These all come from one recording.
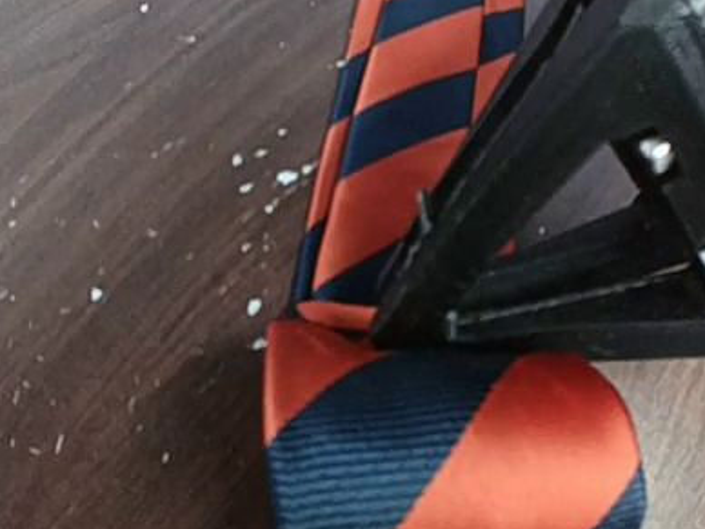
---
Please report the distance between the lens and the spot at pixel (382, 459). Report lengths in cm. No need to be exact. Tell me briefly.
7 cm from the camera.
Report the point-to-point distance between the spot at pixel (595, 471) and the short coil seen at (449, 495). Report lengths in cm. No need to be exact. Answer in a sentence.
I'd say 2 cm.
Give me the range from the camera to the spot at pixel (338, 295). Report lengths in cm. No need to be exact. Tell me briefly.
Somewhere near 15 cm.
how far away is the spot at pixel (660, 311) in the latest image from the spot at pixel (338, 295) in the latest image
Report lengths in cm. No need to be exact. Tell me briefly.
Roughly 8 cm in a straight line.
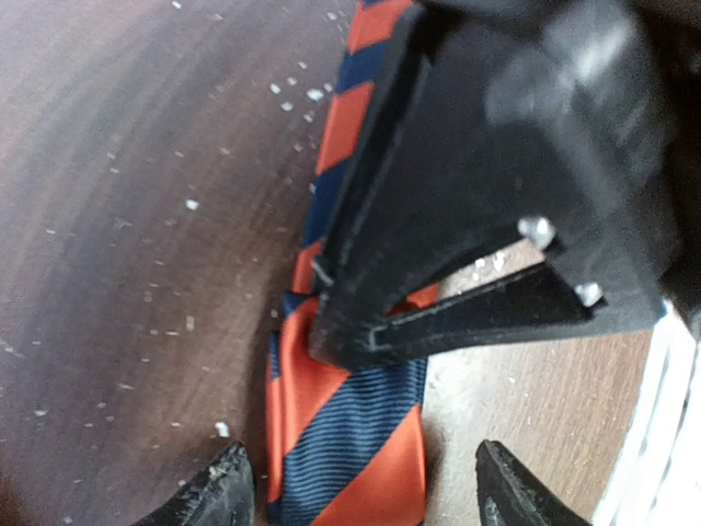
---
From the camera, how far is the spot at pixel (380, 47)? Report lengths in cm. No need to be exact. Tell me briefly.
13 cm, roughly.
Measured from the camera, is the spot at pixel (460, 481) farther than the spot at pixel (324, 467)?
Yes.
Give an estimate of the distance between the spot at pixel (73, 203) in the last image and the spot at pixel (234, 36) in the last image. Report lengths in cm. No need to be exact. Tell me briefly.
9 cm
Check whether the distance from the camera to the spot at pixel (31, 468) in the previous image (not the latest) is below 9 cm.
No.
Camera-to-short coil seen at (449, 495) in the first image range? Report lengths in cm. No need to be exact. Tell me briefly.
Roughly 7 cm.
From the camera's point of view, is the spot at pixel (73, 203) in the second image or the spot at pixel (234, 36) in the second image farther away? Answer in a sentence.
My answer is the spot at pixel (234, 36) in the second image.
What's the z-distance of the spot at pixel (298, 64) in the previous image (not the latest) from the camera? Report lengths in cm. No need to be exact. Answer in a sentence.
The camera is 19 cm from the spot at pixel (298, 64) in the previous image (not the latest).
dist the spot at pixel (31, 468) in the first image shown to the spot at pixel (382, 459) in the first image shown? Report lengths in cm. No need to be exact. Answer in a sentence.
The distance is about 10 cm.
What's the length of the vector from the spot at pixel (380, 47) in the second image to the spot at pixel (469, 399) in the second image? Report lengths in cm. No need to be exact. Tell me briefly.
Close to 13 cm.
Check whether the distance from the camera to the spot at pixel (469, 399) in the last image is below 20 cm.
Yes.
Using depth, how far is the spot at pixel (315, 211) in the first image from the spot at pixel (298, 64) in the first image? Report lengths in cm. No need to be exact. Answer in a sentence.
It's about 6 cm.
